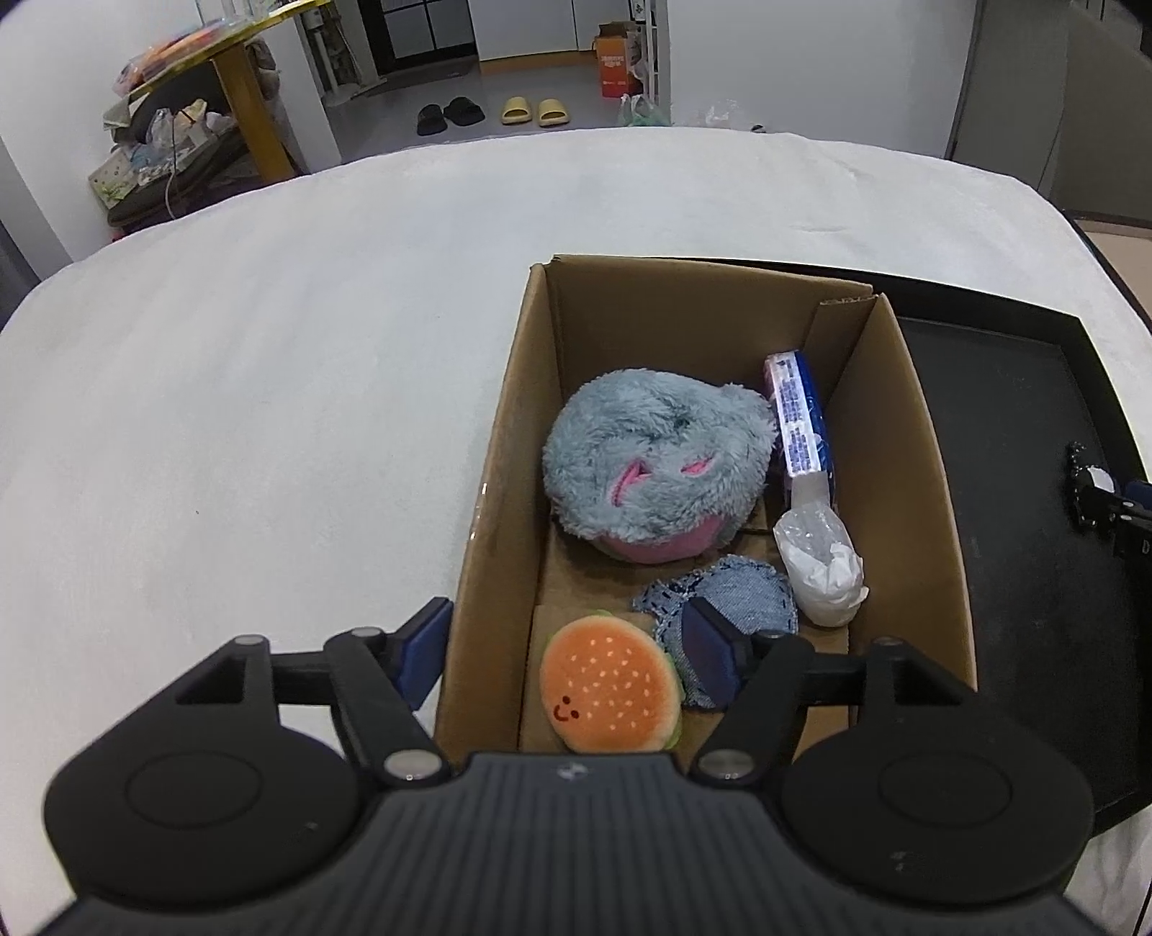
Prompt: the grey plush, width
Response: about 8.8 centimetres

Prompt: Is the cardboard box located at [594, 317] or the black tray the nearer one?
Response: the cardboard box

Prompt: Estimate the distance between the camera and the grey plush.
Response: about 20.5 centimetres

